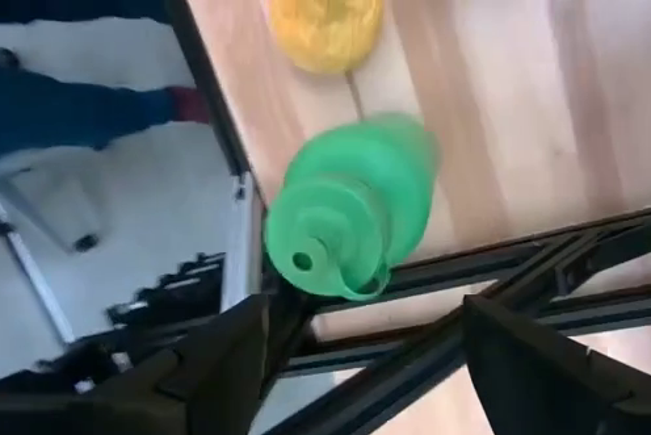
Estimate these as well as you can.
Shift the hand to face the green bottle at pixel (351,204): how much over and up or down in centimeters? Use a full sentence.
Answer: Move 0.2 cm to the left and 1.4 cm up to align with the green bottle at pixel (351,204).
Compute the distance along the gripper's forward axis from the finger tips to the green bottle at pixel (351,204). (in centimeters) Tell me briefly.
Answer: The green bottle at pixel (351,204): 5.2 cm.
